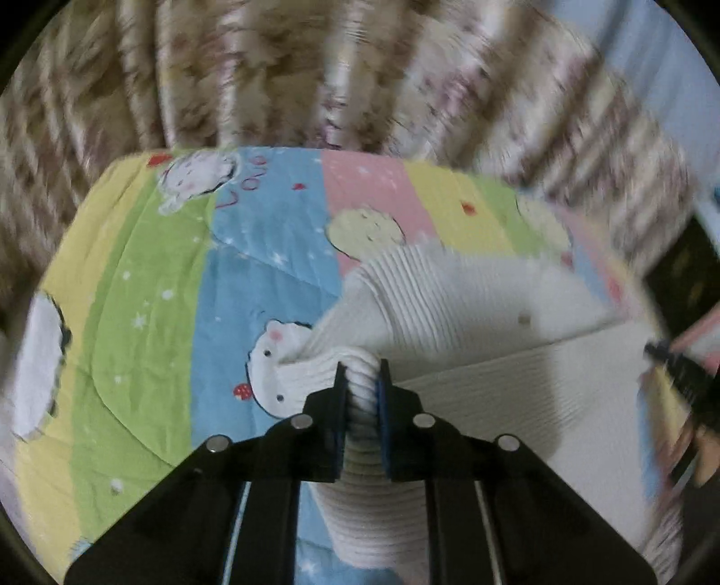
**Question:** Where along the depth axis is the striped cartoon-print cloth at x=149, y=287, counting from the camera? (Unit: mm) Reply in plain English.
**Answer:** The striped cartoon-print cloth at x=149, y=287 lies at roughly 177 mm from the camera.

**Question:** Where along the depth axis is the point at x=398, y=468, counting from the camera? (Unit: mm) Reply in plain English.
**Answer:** The point at x=398, y=468 lies at roughly 64 mm from the camera.

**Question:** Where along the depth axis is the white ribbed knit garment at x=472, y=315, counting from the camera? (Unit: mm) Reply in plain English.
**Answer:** The white ribbed knit garment at x=472, y=315 lies at roughly 228 mm from the camera.

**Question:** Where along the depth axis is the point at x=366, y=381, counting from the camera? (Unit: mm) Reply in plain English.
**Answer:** The point at x=366, y=381 lies at roughly 110 mm from the camera.

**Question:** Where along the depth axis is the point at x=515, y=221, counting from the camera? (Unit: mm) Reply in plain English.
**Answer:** The point at x=515, y=221 lies at roughly 360 mm from the camera.

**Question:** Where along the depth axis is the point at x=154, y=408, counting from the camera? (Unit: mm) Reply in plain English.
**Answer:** The point at x=154, y=408 lies at roughly 134 mm from the camera.

